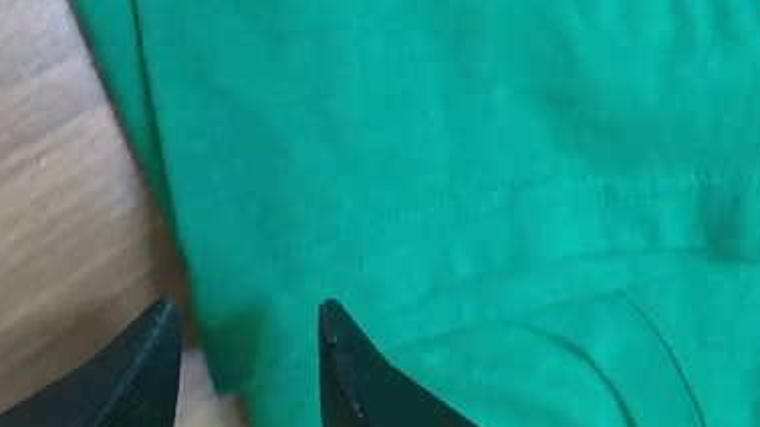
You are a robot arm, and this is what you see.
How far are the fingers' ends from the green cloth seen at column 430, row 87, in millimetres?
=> 71
